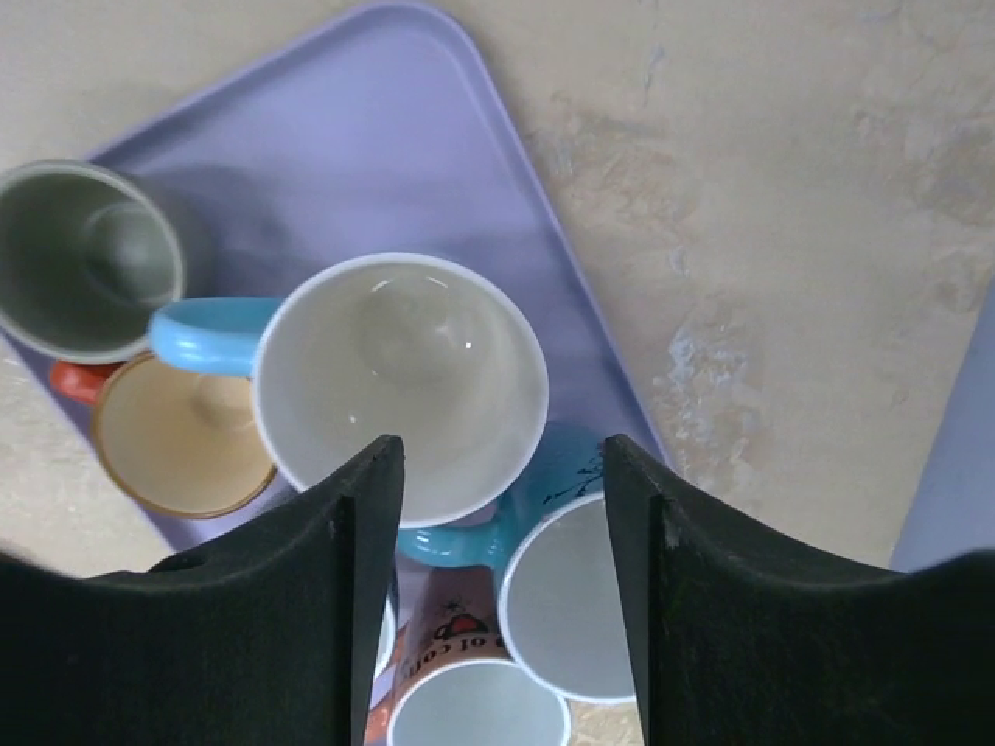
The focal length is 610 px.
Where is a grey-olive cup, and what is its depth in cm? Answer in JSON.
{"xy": [98, 247], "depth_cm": 23.8}
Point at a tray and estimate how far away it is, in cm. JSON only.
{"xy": [364, 140], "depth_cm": 24.8}
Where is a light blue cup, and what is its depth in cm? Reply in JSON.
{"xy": [544, 544], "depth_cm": 19.7}
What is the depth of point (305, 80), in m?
0.239
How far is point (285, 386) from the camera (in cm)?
17.7
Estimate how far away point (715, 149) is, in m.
0.270
